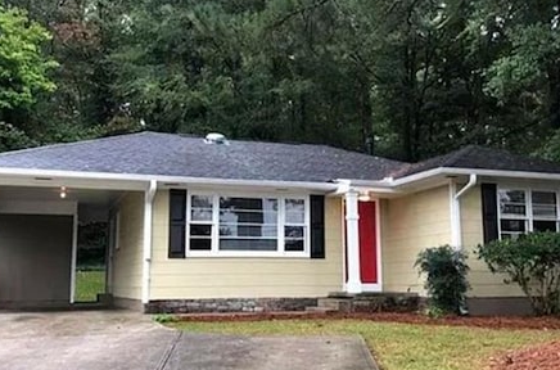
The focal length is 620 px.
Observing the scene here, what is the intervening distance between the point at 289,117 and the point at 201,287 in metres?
11.4

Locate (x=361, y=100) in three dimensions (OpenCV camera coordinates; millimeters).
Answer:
(2905, -2994, 22102)

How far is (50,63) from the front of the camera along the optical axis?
20.8 m

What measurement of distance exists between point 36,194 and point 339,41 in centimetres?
708

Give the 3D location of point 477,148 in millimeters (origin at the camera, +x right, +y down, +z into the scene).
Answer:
(3830, -711, 12007)

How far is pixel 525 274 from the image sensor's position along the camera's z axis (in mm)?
10219

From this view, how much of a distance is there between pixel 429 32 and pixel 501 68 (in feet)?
24.9

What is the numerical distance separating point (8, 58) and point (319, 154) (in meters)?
11.4

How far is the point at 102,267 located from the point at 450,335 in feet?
53.1

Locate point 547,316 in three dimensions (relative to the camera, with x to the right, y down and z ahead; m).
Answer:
(4.40, 2.16, 10.11)

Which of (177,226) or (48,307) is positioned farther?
(48,307)

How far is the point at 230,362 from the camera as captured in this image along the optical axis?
605cm

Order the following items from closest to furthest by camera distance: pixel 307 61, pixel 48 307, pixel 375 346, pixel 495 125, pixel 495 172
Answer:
pixel 375 346, pixel 495 172, pixel 48 307, pixel 307 61, pixel 495 125

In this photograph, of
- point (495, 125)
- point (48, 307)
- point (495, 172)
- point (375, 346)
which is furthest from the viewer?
point (495, 125)

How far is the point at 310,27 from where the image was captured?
981 centimetres

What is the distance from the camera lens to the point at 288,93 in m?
20.2

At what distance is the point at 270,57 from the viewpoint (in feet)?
34.6

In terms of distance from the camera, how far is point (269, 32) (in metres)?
9.66

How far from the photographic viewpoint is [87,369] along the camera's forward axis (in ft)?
19.4

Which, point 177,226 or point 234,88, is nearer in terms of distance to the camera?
point 177,226

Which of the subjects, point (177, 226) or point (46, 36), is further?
point (46, 36)

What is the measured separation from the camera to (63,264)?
1491 cm

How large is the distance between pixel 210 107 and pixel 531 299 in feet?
42.3
